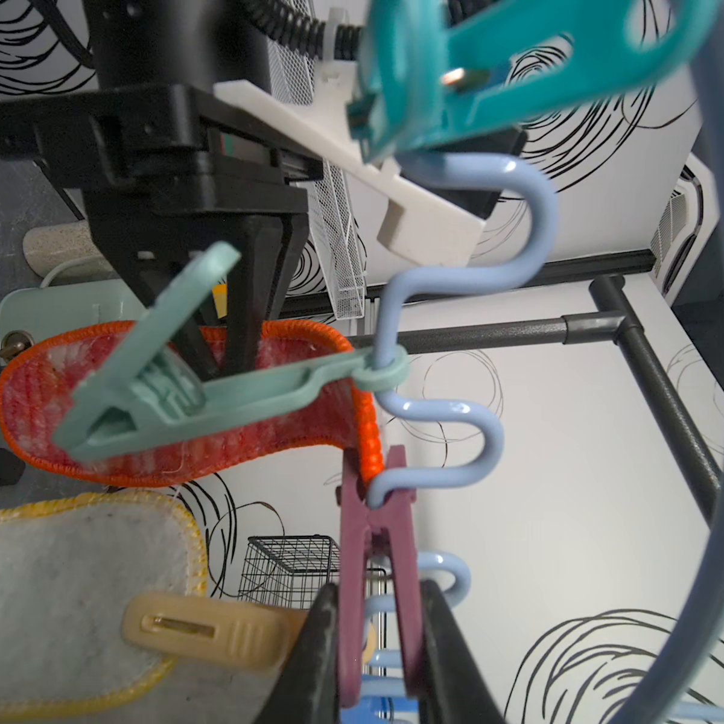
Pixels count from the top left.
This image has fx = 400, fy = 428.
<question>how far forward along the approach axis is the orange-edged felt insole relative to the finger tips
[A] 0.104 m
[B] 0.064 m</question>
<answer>[A] 0.104 m</answer>
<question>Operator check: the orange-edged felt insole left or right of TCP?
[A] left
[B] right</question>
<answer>[A] left</answer>
